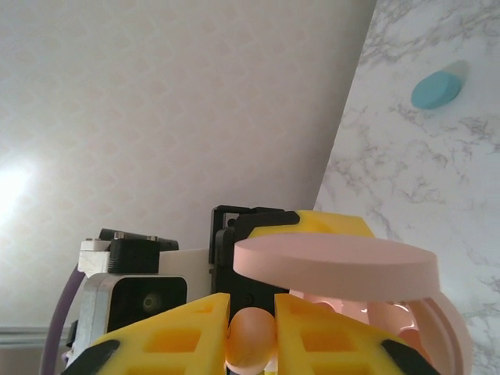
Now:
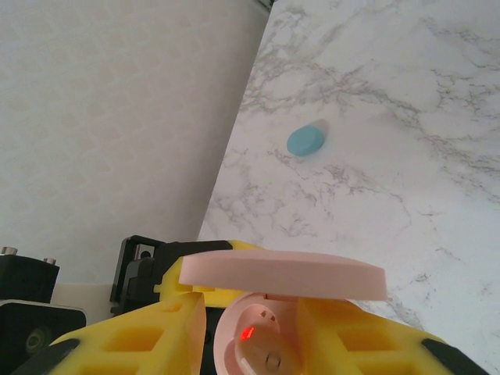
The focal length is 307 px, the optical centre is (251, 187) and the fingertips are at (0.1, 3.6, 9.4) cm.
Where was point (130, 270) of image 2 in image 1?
[218, 239]
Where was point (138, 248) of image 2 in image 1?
[225, 217]
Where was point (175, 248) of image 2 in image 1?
[250, 219]
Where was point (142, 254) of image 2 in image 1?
[229, 222]
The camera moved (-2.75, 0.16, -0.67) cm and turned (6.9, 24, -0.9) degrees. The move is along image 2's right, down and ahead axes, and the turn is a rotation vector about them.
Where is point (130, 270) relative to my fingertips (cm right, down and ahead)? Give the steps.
Same point in image 1: (218, 239)
Lens distortion: small
Corrected for the turn = (218, 239) rotated by (-6.9, -24, 0.9) degrees = (68, 288)
Parallax in x = 68 - 130 = -62 px
Pixels from centre = 68 - 251 = -183 px
Depth = (focal length * move right - pixels from centre * move ahead) / parallax = (307 * (-2.75) - (-183) * (-0.67)) / (-62) = (-844.25 - 122.61) / (-62) = -966.86 / (-62) = 15.6 cm
Right of the camera = (x - centre x) * depth / focal length = (130 - 251) * 15.6 / 307 = -6.1 cm
Down from the camera = (y - centre y) * depth / focal length = (270 - 187) * 15.6 / 307 = 4.2 cm
From the fingertips = (right, down, depth) - fingertips = (-6.1, 4.2, 15.6) - (0.1, 3.6, 9.4) = (-6.2, 0.6, 6.2) cm
Would the fingertips close on that exact spot? no
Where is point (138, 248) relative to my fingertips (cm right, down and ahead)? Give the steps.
Same point in image 1: (225, 217)
Lens distortion: small
Corrected for the turn = (225, 217) rotated by (-6.9, -24, 0.9) degrees = (79, 261)
Parallax in x = 79 - 138 = -59 px
Pixels from centre = 79 - 251 = -172 px
Depth = (focal length * move right - pixels from centre * move ahead) / parallax = (307 * (-2.75) - (-172) * (-0.67)) / (-59) = (-844.25 - 115.24) / (-59) = -959.49 / (-59) = 16.3 cm
Right of the camera = (x - centre x) * depth / focal length = (138 - 251) * 16.3 / 307 = -6.0 cm
Down from the camera = (y - centre y) * depth / focal length = (248 - 187) * 16.3 / 307 = 3.2 cm
From the fingertips = (right, down, depth) - fingertips = (-6.0, 3.2, 16.3) - (0.1, 3.6, 9.4) = (-6.1, -0.4, 6.9) cm
Would the fingertips close on that exact spot? no
